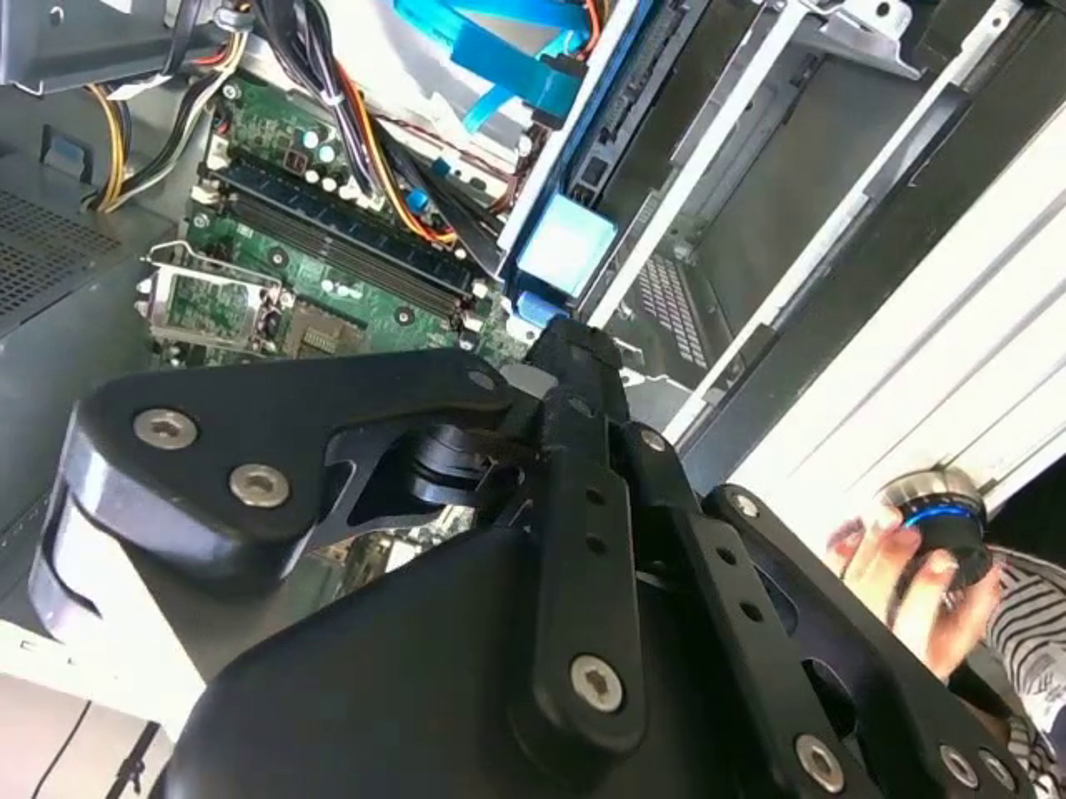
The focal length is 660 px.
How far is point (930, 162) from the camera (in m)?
0.170
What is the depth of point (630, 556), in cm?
8.7
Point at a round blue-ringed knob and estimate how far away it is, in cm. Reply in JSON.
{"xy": [935, 508], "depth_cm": 41.8}
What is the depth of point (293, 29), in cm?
24.5
